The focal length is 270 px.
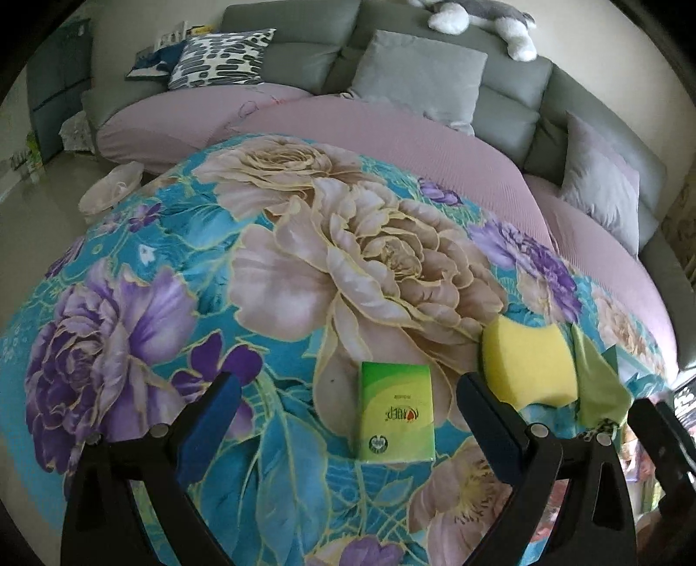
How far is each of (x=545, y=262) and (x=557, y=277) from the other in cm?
2.9

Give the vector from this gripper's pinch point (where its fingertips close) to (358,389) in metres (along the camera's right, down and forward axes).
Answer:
(0.007, 0.020, 0.028)

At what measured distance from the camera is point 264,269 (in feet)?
0.68

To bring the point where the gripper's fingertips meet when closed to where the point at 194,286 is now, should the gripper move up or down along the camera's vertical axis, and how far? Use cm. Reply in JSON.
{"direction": "up", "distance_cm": 4.5}

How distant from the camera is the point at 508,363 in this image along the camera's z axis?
0.16 metres

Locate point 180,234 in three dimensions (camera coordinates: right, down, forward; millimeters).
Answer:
(-156, -62, 211)

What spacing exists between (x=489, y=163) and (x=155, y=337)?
2.254ft

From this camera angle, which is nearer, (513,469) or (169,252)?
(513,469)

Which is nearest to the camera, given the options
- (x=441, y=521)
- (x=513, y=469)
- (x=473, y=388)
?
(x=513, y=469)

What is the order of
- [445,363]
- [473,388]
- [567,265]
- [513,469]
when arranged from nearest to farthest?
1. [513,469]
2. [473,388]
3. [445,363]
4. [567,265]

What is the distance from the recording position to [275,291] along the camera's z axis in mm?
198

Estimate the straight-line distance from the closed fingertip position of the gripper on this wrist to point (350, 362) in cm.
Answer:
5.1

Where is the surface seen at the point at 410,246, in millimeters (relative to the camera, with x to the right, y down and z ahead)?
(64, -53, 258)

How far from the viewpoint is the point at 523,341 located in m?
0.17

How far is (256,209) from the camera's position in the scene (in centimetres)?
24.1

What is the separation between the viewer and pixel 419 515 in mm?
123

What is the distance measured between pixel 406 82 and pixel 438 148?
34.6 centimetres

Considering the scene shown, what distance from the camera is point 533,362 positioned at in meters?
0.16

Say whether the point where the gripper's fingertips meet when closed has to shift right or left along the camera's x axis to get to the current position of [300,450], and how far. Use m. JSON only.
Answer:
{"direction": "left", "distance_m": 0.027}

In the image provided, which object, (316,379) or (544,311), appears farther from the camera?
(544,311)

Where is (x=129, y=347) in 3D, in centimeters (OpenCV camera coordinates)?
(-16.0, 3.5, 14.6)

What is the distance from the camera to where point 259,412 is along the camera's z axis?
0.485 feet

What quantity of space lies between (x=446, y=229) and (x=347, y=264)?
0.14 meters

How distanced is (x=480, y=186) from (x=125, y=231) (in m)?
0.54

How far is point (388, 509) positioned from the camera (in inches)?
4.89

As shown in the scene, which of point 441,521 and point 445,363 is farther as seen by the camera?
point 445,363

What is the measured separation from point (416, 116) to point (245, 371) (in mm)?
739
